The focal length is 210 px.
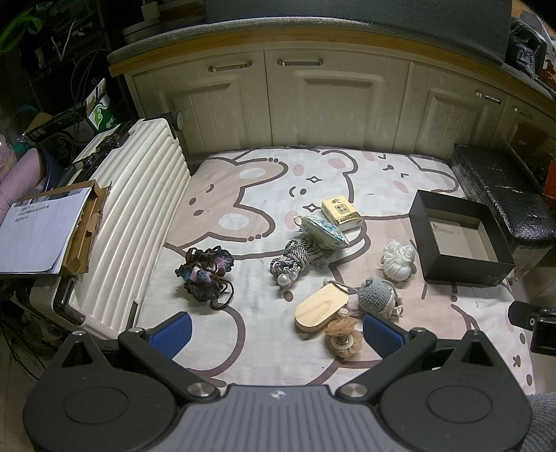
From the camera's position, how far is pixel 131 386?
0.133 ft

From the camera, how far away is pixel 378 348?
0.100 m

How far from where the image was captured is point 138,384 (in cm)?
4.3

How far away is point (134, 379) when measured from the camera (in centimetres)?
4.4

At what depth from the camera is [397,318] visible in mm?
302

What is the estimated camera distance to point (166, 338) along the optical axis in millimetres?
91

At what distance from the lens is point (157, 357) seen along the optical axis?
6.0 centimetres

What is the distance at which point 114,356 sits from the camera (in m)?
0.062
